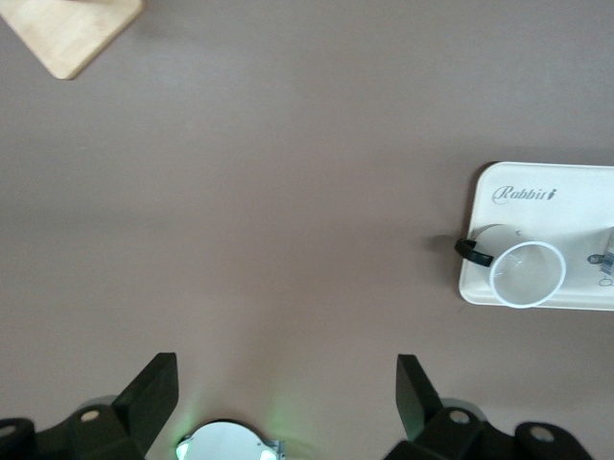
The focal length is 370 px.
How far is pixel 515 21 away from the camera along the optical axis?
0.46 meters

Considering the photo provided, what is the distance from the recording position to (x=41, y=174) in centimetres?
55.1

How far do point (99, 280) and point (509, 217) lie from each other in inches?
25.53

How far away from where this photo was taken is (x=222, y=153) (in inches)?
20.91

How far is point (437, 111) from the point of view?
502mm

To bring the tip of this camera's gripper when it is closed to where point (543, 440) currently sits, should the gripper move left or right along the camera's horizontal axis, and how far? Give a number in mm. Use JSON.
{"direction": "right", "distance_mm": 69}

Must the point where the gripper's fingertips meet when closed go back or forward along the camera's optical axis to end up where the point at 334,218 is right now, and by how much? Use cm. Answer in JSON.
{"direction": "forward", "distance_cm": 39.1}

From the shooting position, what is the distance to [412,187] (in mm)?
537

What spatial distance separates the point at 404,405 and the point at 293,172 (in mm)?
432

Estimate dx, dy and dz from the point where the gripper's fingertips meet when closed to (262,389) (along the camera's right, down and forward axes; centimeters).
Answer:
(-7.5, 21.6, 49.8)

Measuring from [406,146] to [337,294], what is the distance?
0.25 meters

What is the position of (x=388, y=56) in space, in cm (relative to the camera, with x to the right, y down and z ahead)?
(10.2, -23.2, 48.2)

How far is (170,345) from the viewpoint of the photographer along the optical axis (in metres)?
0.64

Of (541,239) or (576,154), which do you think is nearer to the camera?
(576,154)

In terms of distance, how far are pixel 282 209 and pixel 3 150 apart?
0.42 meters

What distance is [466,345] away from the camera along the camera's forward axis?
616 mm

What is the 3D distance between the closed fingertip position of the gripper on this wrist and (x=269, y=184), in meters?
0.41

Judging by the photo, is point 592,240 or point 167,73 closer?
point 167,73

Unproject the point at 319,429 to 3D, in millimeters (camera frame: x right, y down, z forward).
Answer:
(18, 364, 686)

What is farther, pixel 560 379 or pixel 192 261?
pixel 560 379

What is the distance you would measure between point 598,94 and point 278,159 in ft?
1.42

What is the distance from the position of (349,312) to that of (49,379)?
1.847 feet

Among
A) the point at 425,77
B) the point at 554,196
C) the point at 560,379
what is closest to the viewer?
the point at 425,77

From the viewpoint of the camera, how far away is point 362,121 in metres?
0.51

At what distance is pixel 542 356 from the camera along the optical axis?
61.7 cm

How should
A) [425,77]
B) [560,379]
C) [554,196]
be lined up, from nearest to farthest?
[425,77], [554,196], [560,379]

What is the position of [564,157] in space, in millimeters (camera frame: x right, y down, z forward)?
(355, -107, 514)
